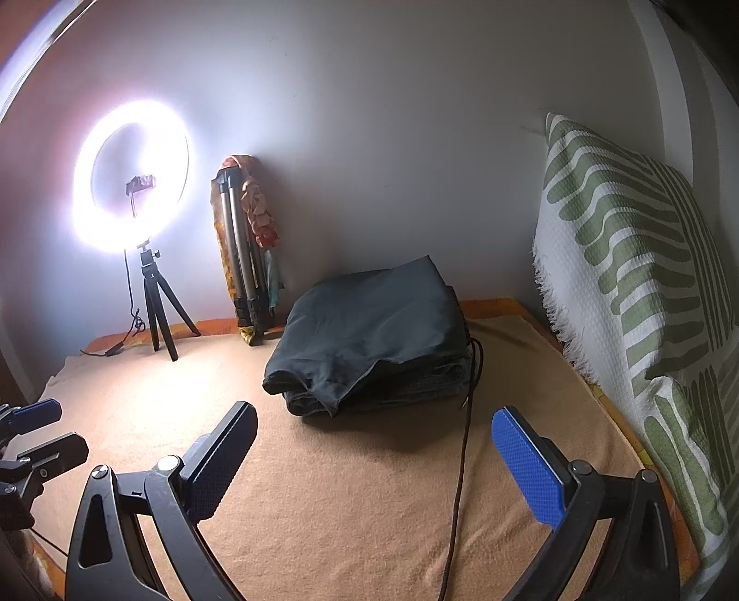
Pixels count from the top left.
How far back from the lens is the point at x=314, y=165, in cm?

41.8 cm.

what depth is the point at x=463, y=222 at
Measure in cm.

47.2 cm.

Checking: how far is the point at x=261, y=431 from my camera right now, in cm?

28.5 cm.

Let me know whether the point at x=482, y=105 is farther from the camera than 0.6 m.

No.

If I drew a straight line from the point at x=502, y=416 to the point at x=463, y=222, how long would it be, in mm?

447 mm.

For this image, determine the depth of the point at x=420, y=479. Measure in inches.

9.0 in.

